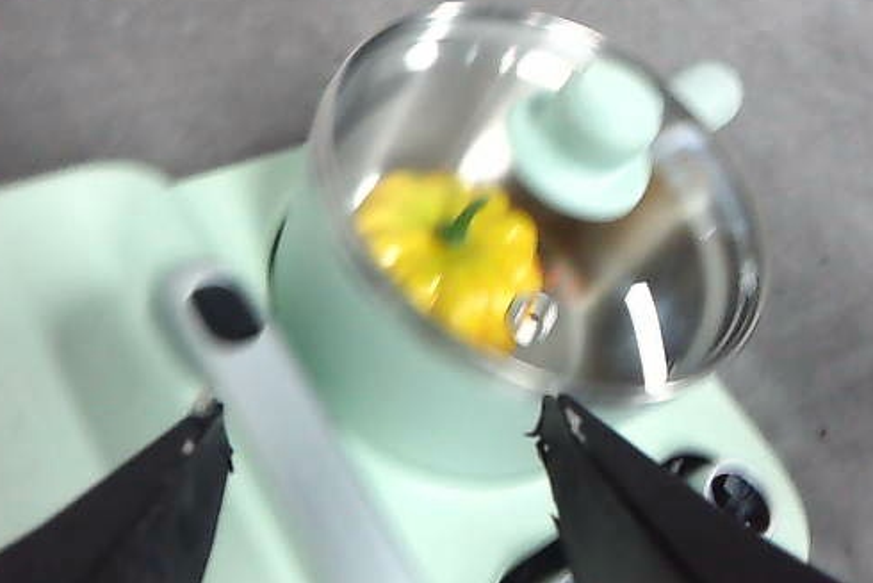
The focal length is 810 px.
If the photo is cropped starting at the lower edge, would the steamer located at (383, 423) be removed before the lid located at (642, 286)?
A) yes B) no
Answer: A
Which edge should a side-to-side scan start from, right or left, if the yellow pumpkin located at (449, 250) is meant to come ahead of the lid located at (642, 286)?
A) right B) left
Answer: B
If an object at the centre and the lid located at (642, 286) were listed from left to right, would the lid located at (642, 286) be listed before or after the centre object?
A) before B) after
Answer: B
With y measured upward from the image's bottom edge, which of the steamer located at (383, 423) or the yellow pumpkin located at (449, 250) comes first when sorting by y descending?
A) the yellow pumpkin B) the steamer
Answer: A
